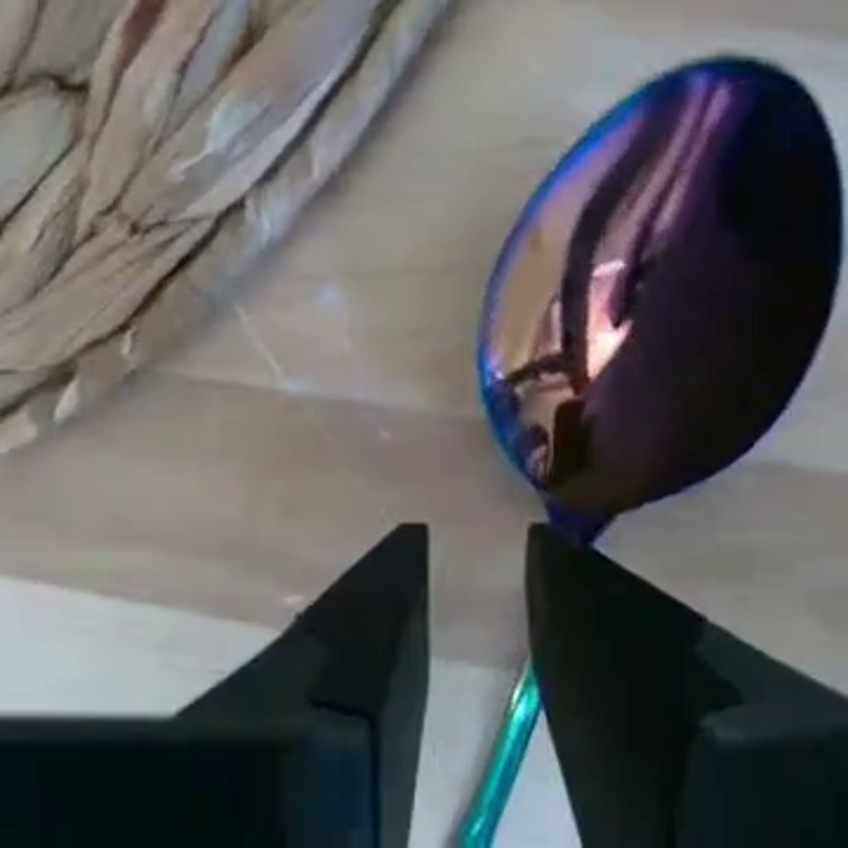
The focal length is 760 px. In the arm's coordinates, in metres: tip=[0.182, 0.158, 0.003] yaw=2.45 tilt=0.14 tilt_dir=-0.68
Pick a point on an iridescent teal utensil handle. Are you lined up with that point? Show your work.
Iridescent teal utensil handle: at (521, 717)
Spot straight below the gripper: (491, 491)
Offset right in the picture: about 0.008 m
Offset up in the picture: about -0.044 m
Picture right, in the arm's axes = (cos(yaw), sin(yaw)) = (cos(2.45), sin(2.45)) = (-0.770, 0.638)
Picture up, in the arm's axes = (-sin(yaw), cos(yaw)) = (-0.638, -0.770)
Move = offset right * picture right + offset up * picture up = 0.008 * (-0.770, 0.638) + (-0.044) * (-0.638, -0.770) = (0.022, 0.039) m
Goal = tip + move = (0.182, 0.158) + (0.022, 0.039) = (0.204, 0.197) m
Length of the move = sqrt(0.022^2 + 0.039^2) = 0.045 m
Lined up (within 0.02 m)? 0.045 >= 0.02, so no
